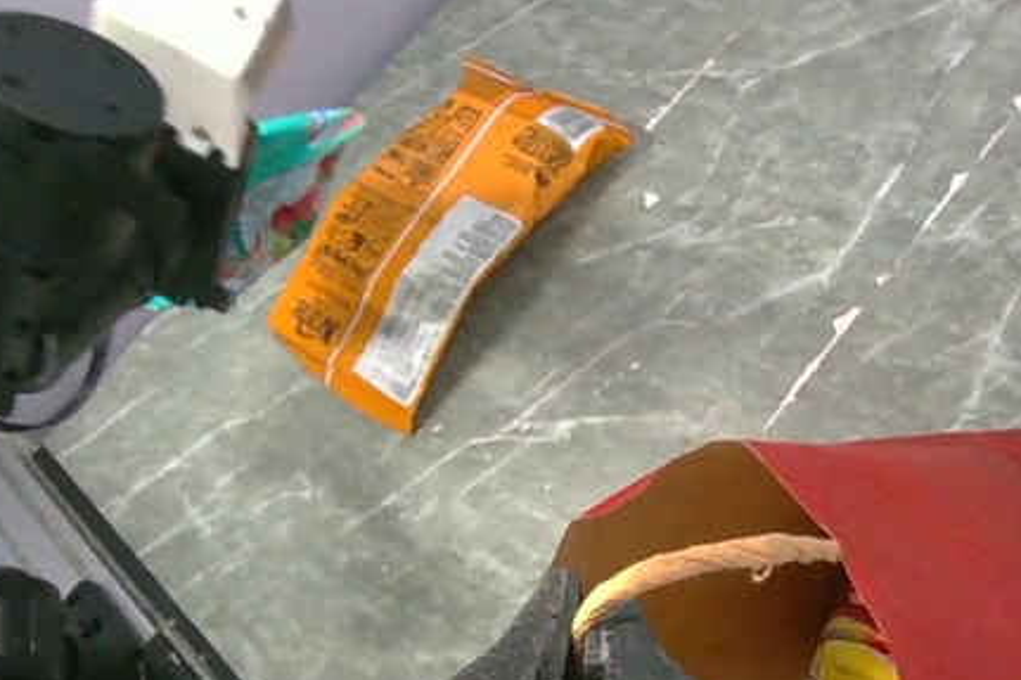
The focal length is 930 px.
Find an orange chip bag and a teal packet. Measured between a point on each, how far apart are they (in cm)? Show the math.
Orange chip bag: pixel (389, 271), depth ≈ 66.1 cm
Teal packet: pixel (290, 202), depth ≈ 44.9 cm
Difference in the image plane ≈ 1.5 cm
Depth difference = 66.1 - 44.9 = 21.2 cm
Distance = sqrt(difference in the image plane^2 + depth difference^2) = sqrt(1.5^2 + 21.2^2) = 21.3 cm
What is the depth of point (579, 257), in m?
0.662
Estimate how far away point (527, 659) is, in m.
0.107
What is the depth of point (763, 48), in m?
0.686
